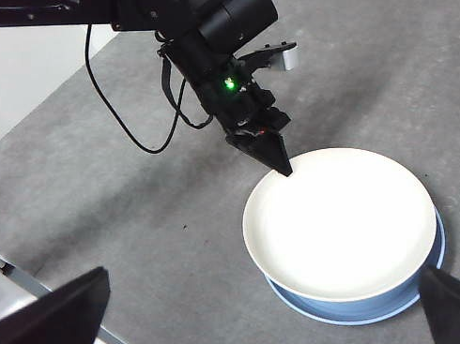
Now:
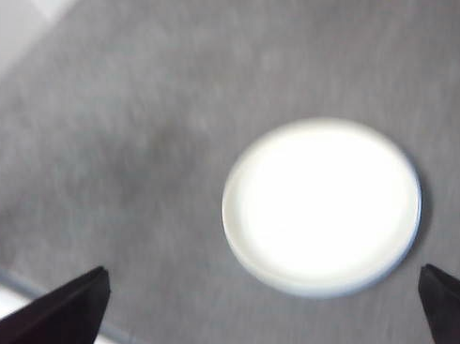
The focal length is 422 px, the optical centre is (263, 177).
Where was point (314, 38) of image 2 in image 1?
[346, 81]
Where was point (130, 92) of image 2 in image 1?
[167, 119]
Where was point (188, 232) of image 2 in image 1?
[212, 255]
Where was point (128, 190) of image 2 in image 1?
[158, 210]
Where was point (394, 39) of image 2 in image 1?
[424, 86]
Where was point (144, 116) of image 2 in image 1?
[179, 142]
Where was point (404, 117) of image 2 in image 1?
[430, 160]
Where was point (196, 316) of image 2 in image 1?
[214, 337]
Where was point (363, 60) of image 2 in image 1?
[393, 104]
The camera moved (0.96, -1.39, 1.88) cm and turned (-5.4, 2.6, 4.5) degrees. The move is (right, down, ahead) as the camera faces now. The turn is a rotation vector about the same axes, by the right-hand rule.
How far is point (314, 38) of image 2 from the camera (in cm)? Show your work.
In image 1: (346, 81)
Lens distortion: small
Without the rotation = (346, 81) rotated by (5.4, -2.6, -4.5) degrees = (319, 33)
Disparity in x = 319 - 314 = 5 px, too small to triangulate
Estimated depth: about 62.3 cm
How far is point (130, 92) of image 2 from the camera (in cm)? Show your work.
In image 1: (167, 119)
Lens distortion: small
Without the rotation = (167, 119) rotated by (5.4, -2.6, -4.5) degrees = (139, 86)
Disparity in x = 139 - 130 = 9 px, too small to triangulate
Estimated depth: about 67.1 cm
